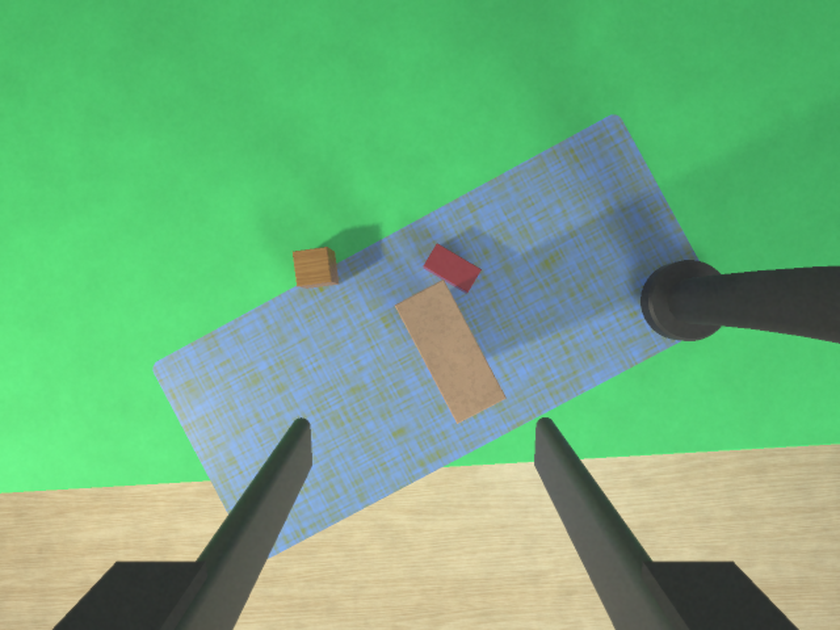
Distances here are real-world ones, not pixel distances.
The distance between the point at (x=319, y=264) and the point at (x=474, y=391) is 256 mm.
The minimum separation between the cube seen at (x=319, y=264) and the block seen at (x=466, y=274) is 100 mm.
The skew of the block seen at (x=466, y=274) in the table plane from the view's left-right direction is 31°.
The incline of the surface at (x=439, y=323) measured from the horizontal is 0°.
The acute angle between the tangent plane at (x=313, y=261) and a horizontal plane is 0°.
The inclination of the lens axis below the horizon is 88°.
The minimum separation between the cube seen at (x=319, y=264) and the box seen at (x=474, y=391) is 89 mm.
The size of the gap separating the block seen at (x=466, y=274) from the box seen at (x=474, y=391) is 18 mm.
